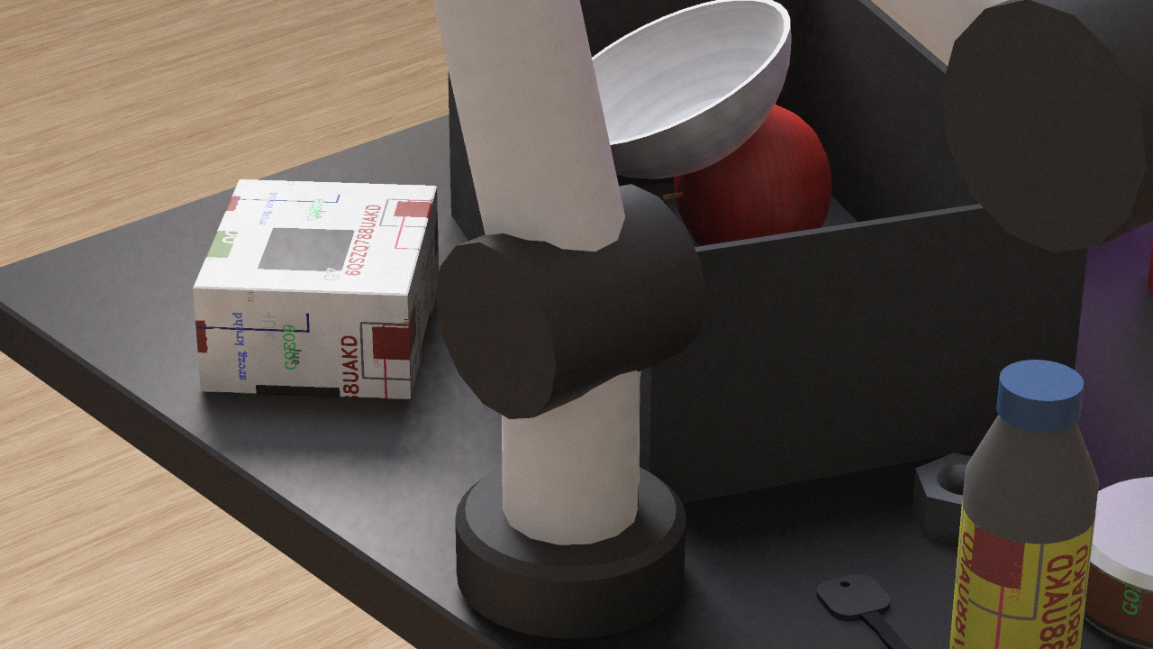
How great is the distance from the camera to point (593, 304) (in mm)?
964

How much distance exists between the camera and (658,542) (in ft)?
3.364

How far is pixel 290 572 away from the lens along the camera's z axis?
2.578 m

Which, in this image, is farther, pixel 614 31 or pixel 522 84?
pixel 614 31

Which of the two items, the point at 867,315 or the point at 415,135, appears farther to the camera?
the point at 415,135

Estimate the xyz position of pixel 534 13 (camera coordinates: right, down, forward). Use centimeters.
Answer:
(-1.5, -11.3, 95.0)

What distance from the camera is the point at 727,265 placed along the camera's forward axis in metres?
1.067

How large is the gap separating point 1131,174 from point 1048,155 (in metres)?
0.028

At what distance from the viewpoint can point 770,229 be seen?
126.0 centimetres

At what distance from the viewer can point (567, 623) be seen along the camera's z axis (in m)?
1.017

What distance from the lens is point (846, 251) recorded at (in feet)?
3.552

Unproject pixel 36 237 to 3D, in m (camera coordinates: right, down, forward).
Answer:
(-0.669, -0.108, 3.227)

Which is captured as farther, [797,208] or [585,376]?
[797,208]

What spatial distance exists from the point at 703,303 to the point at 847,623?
14.5 cm

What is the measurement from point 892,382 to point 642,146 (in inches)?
6.57

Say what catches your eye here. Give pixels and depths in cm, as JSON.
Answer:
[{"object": "bottle", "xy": [1027, 518], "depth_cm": 93.8}, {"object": "bowl", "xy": [689, 80], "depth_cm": 129.2}]

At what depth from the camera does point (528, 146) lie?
96.0 centimetres

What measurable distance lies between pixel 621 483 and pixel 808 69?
1.390 feet
